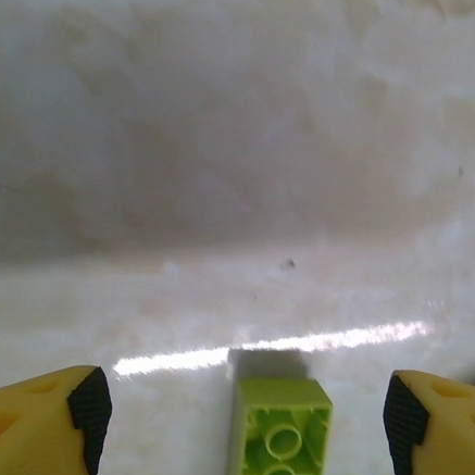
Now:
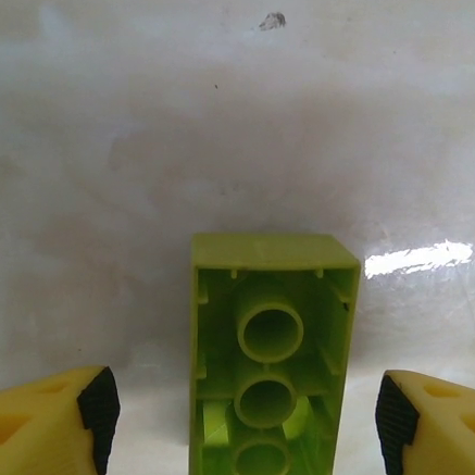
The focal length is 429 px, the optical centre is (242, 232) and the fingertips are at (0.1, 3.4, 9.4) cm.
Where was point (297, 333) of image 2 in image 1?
[298, 441]
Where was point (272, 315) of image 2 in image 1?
[284, 432]
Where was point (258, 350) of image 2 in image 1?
[276, 450]
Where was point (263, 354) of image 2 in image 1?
[278, 453]
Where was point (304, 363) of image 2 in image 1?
[300, 456]
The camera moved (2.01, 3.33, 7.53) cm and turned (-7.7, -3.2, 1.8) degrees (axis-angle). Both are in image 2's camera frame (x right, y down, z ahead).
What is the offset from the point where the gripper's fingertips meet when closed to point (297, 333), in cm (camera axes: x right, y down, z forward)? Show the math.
In image 1: (298, 441)
Lens distortion: too large to triangulate
Depth ≈ 8.9 cm
Right of the camera = (x - centre x) × depth / focal length = (297 - 242) × 8.9 / 429 = 1.1 cm
Down from the camera = (y - centre y) × depth / focal length = (333 - 232) × 8.9 / 429 = 2.1 cm
From the fingertips = (right, down, depth) - fingertips = (1.1, 2.1, 8.9) - (0.1, 3.4, 9.4) = (1.0, -1.3, -0.5) cm
If I closed now, would that point be between the fingertips? maybe
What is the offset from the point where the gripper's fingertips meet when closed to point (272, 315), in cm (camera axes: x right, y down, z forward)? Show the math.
In image 1: (284, 432)
Lens distortion: small
With the camera's turn undone = (284, 432) rotated by (7.7, 3.2, -1.8) degrees = (311, 365)
Shift in y = 365 - 315 = 50 px
Pixels from centre = 365 - 232 = 133 px
Depth = (focal length × move down - pixels from centre × move ahead) / shift = (429 × 3.33 - 133 × 7.53) / 50 = (1428.57 - 1001.49) / 50 = 427.08 / 50 = 8.5 cm
Right of the camera = (x - centre x) × depth / focal length = (272 - 242) × 8.5 / 429 = 0.6 cm
Down from the camera = (y - centre y) × depth / focal length = (315 - 232) × 8.5 / 429 = 1.6 cm
From the fingertips = (right, down, depth) - fingertips = (0.6, 1.6, 8.5) - (0.1, 3.4, 9.4) = (0.5, -1.8, -0.9) cm
If I closed now, would that point be between the fingertips? no
